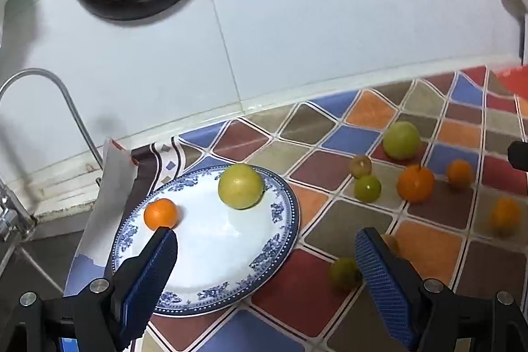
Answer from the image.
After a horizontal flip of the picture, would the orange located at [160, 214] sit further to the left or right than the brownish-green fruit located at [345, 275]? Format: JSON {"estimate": "right"}
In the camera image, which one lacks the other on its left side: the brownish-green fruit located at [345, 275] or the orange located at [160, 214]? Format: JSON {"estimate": "the orange"}
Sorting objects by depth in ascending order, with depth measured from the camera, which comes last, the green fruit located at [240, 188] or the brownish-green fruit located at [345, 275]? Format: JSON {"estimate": "the green fruit"}
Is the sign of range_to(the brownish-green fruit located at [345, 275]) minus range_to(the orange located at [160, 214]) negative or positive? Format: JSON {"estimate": "negative"}
